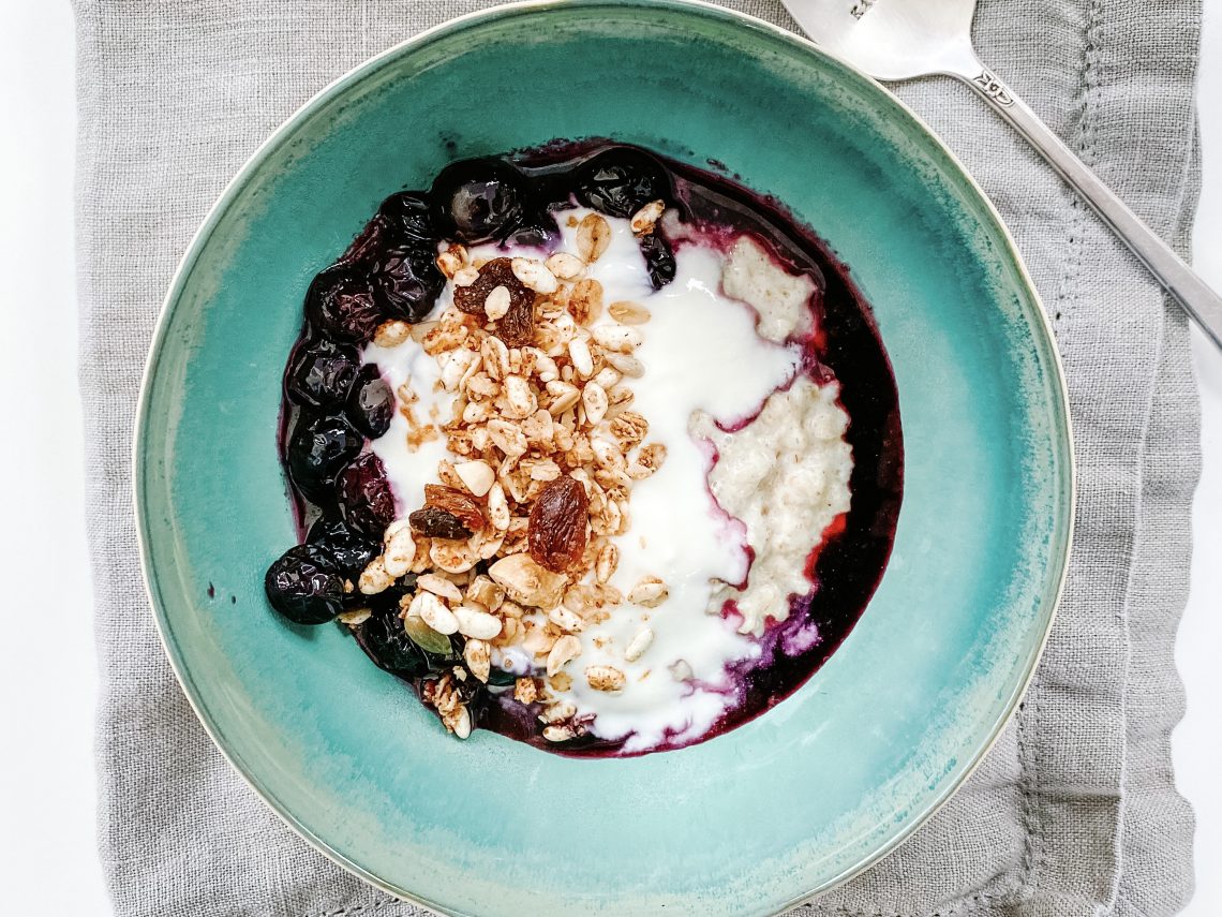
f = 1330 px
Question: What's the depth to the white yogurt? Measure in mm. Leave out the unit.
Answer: 222

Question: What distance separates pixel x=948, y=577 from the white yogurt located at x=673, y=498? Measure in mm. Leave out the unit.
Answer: 47

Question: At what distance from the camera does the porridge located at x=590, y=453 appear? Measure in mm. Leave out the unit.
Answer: 219

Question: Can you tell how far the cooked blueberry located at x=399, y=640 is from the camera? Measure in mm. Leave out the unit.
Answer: 223

